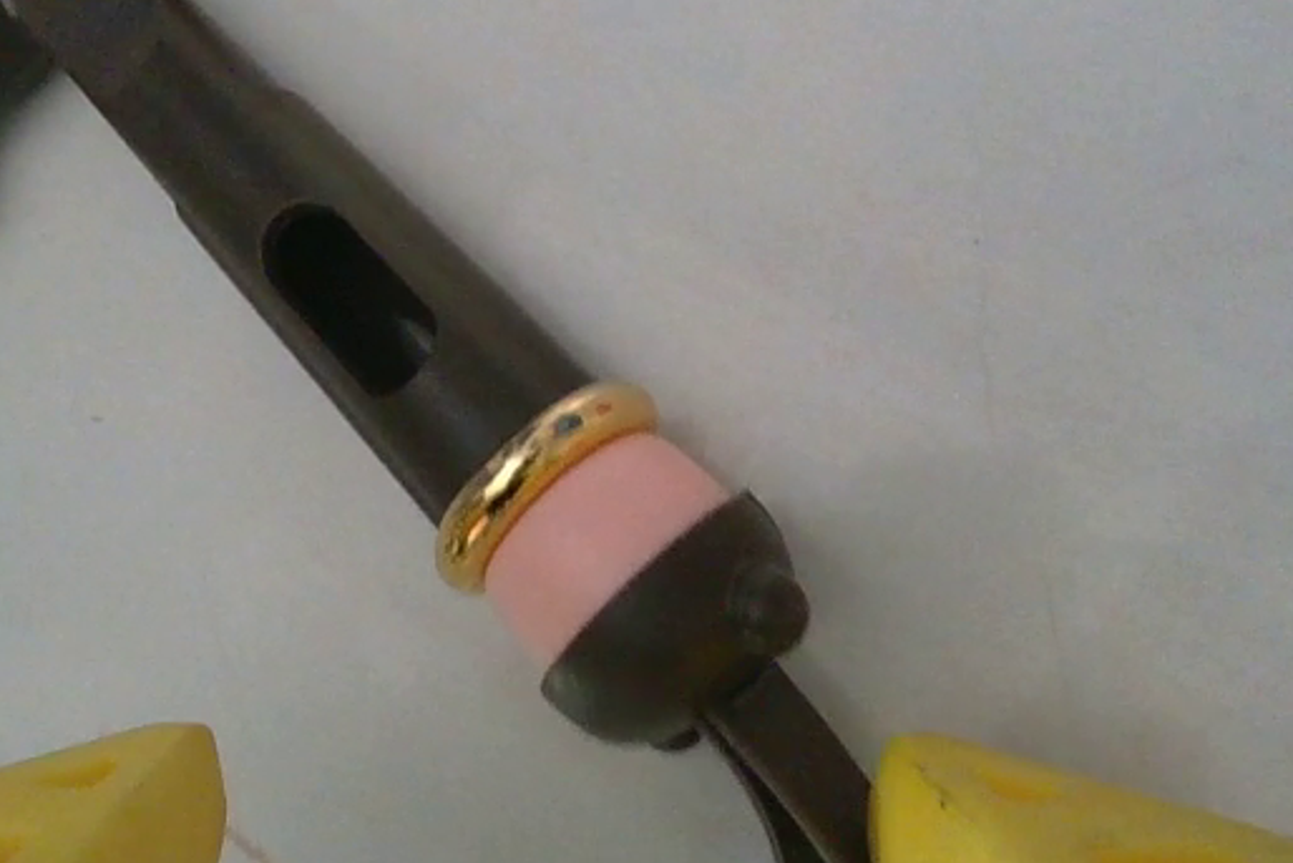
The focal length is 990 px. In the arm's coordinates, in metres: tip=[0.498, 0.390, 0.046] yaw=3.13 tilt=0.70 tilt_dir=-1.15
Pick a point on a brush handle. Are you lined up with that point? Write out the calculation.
Brush handle: at (212, 106)
Where the gripper would land, going straight down: (616, 734)
Gap right in the image: about -0.045 m
Gap up in the image: about 0.076 m
Image right, in the arm's axes = (cos(yaw), sin(yaw)) = (cos(3.13), sin(3.13)) = (-1.000, 0.012)
Image up, in the arm's axes = (-sin(yaw), cos(yaw)) = (-0.012, -1.000)
Move = gap right * image right + gap up * image up = -0.045 * (-1.000, 0.012) + 0.076 * (-0.012, -1.000) = (0.044, -0.077) m
Target = tip + move = (0.498, 0.390) + (0.044, -0.077) = (0.542, 0.313) m
Length of the move = sqrt(0.044^2 + (-0.077)^2) = 0.089 m
Lined up (within 0.02 m)? 0.089 >= 0.02, so no
